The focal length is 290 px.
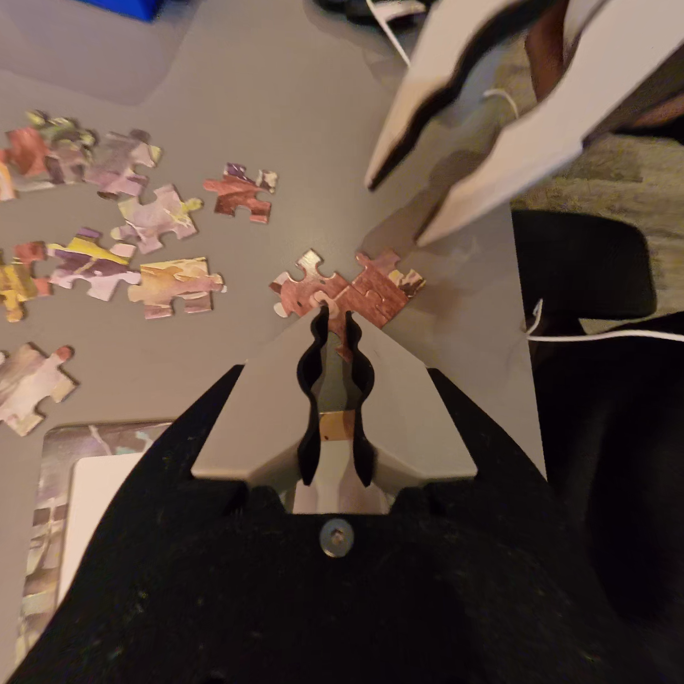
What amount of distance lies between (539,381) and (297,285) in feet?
0.636

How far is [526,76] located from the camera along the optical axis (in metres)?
1.163

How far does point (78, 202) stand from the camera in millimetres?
160

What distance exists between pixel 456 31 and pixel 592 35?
44 millimetres

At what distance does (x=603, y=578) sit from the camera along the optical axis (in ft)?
0.440

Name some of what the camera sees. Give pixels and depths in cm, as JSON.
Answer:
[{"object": "grey worktop", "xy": [259, 92], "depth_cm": 18.4}]

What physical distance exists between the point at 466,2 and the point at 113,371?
0.216m

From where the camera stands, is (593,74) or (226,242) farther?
(226,242)

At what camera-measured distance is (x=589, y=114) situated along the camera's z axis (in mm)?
96

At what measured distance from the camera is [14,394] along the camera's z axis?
138mm

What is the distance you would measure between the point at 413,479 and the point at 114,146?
0.231m

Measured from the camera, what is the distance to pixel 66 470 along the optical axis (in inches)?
5.32

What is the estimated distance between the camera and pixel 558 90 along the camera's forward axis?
0.321 feet

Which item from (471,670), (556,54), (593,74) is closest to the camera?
(471,670)

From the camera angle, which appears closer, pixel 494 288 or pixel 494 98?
pixel 494 288

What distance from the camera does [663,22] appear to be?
8.4 cm

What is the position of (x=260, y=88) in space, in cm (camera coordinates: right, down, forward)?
(-5.3, -16.3, 18.4)

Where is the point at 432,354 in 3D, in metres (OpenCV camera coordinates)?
(0.052, 0.007, 0.164)
